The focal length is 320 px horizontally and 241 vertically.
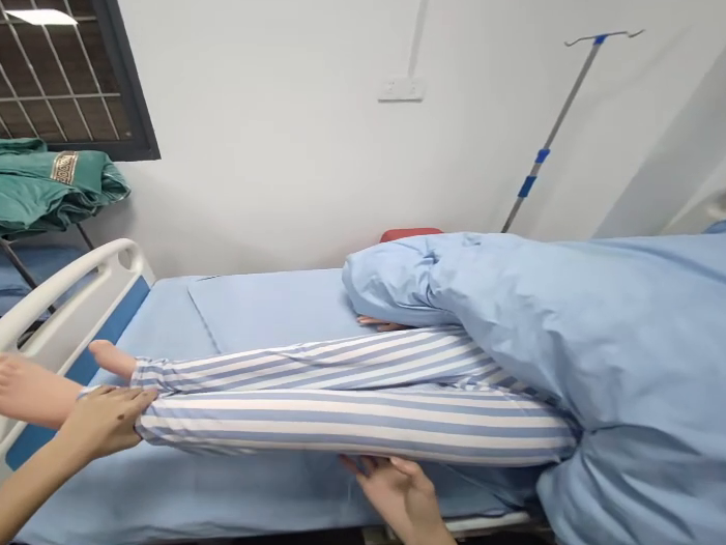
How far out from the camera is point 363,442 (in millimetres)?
396

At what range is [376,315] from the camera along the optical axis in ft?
2.978

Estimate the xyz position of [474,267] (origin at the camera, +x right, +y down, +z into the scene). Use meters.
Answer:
(0.199, -0.011, 0.687)

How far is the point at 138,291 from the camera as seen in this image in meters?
0.882

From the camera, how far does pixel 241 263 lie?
1362mm

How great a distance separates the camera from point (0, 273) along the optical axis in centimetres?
97.2

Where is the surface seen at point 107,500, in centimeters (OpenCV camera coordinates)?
(-39.1, 47.0, 39.6)

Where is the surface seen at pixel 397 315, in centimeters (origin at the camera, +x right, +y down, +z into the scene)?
(7.7, 14.4, 84.5)

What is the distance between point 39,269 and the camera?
114.7 cm

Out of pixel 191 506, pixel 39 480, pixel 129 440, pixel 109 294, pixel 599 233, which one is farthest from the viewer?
pixel 599 233

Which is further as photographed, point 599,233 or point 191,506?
point 599,233

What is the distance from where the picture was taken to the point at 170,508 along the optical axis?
0.406 metres

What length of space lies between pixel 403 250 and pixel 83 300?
793mm

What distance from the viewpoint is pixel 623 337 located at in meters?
0.487

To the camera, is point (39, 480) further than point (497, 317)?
No

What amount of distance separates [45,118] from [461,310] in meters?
1.792

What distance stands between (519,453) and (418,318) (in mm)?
395

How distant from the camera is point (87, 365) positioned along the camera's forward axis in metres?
0.584

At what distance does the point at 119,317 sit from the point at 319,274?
0.679m

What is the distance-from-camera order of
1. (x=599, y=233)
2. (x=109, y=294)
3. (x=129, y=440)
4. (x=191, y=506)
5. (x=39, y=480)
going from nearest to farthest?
(x=39, y=480) < (x=129, y=440) < (x=191, y=506) < (x=109, y=294) < (x=599, y=233)

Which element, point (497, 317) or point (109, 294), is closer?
point (497, 317)

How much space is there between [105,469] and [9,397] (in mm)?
322

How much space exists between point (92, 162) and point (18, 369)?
3.423ft
